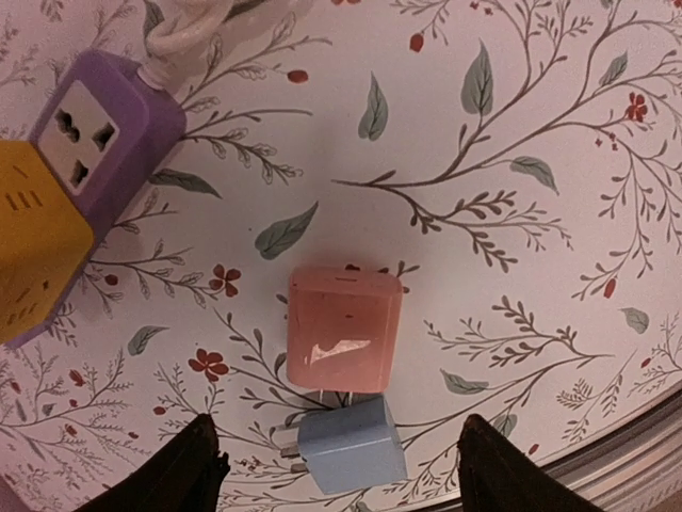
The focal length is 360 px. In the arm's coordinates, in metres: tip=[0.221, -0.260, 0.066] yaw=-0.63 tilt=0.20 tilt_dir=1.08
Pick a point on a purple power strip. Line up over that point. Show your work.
Purple power strip: at (150, 122)
Spot straight below the gripper: (342, 369)
Offset right in the image ≈ -0.067 m
Offset up in the image ≈ 0.091 m
Image right, in the arm's axes = (cos(yaw), sin(yaw)) = (cos(-0.63), sin(-0.63)) = (0.808, -0.589)
Image up, in the arm's axes = (-sin(yaw), cos(yaw)) = (0.589, 0.808)
Move = offset right × image right + offset up × image up = -0.067 × (0.808, -0.589) + 0.091 × (0.589, 0.808) = (-0.001, 0.113) m
Goal = tip + move = (0.221, -0.260) + (-0.001, 0.113) = (0.220, -0.147) m
Distance to move = √((-0.001)² + 0.113²) = 0.113 m
Already lined up (within 0.02 m)? 0.113 ≥ 0.02, so no
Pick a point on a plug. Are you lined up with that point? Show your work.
Plug: at (348, 448)
Spot straight below the gripper: (342, 369)
Offset right in the image ≈ 0.003 m
Offset up in the image ≈ -0.043 m
Image right, in the arm's axes = (cos(yaw), sin(yaw)) = (cos(-0.63), sin(-0.63)) = (0.808, -0.589)
Image up, in the arm's axes = (-sin(yaw), cos(yaw)) = (0.589, 0.808)
Move = offset right × image right + offset up × image up = 0.003 × (0.808, -0.589) + (-0.043) × (0.589, 0.808) = (-0.023, -0.037) m
Goal = tip + move = (0.221, -0.260) + (-0.023, -0.037) = (0.198, -0.297) m
Distance to move = √((-0.023)² + (-0.037)²) = 0.044 m
Lined up (within 0.02 m)? 0.044 ≥ 0.02, so no
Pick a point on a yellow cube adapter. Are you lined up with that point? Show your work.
Yellow cube adapter: at (46, 237)
Spot straight below the gripper: (342, 369)
Offset right in the image ≈ -0.096 m
Offset up in the image ≈ 0.056 m
Image right, in the arm's axes = (cos(yaw), sin(yaw)) = (cos(-0.63), sin(-0.63)) = (0.808, -0.589)
Image up, in the arm's axes = (-sin(yaw), cos(yaw)) = (0.589, 0.808)
Move = offset right × image right + offset up × image up = -0.096 × (0.808, -0.589) + 0.056 × (0.589, 0.808) = (-0.045, 0.102) m
Goal = tip + move = (0.221, -0.260) + (-0.045, 0.102) = (0.176, -0.158) m
Distance to move = √((-0.045)² + 0.102²) = 0.111 m
Lined up (within 0.02 m)? 0.111 ≥ 0.02, so no
